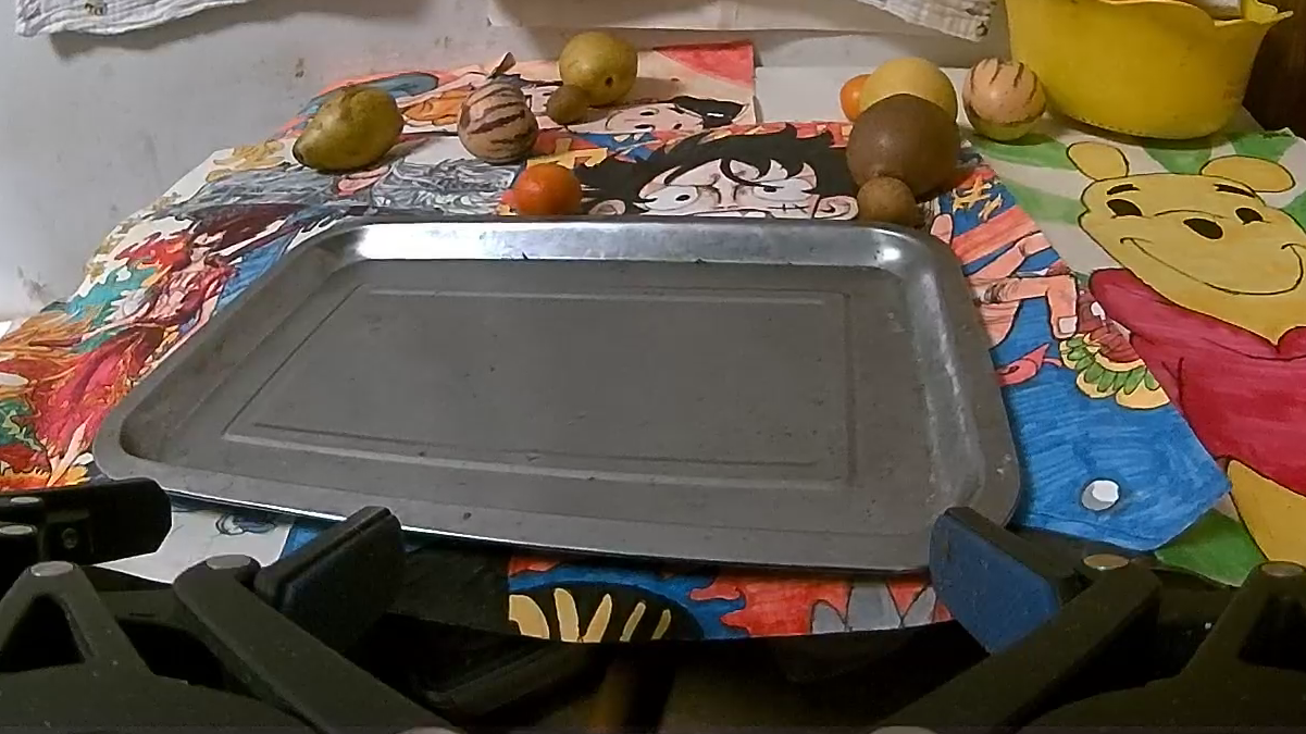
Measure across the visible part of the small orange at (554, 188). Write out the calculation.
True size ≈ 3.5 cm
Edge pixels: (511, 188), (581, 188)
Size in pixels = 581 − 511 = 70 px
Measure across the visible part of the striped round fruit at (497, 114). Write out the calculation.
True size ≈ 4.7 cm
Edge pixels: (457, 130), (530, 102)
Size in pixels = √((530 − 457)² + (130 − 102)²) = 78 px
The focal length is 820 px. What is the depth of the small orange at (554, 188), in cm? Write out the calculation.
Distance = focal length × true size ÷ size in pixels = 820 × 3.5 ÷ 70 = 41.0 cm
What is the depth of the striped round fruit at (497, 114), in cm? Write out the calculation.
Distance = focal length × true size ÷ size in pixels = 820 × 4.7 ÷ 78 = 49.4 cm
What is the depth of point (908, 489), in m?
0.228
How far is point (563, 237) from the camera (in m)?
0.373
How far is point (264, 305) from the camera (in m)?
0.339
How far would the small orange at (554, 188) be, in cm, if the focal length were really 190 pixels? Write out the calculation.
Distance = focal length × true size ÷ size in pixels = 190 × 3.5 ÷ 70 = 9.5 cm
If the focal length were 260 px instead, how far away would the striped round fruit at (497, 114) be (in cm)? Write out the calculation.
Distance = focal length × true size ÷ size in pixels = 260 × 4.7 ÷ 78 = 15.7 cm
